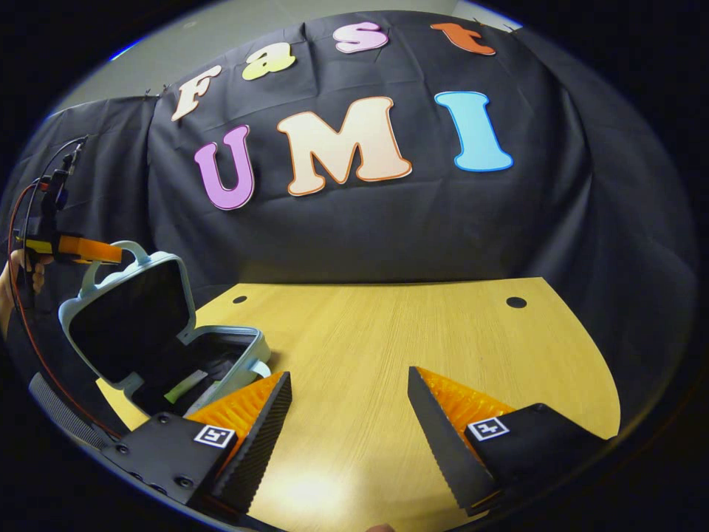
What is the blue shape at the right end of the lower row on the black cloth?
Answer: The letter I
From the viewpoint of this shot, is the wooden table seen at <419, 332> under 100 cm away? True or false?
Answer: true
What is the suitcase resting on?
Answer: The suitcase is resting on the wooden table.
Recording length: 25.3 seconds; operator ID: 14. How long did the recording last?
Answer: The recording lasted 25.3 seconds.
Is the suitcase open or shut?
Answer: Open
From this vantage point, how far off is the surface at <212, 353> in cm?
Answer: 47.6
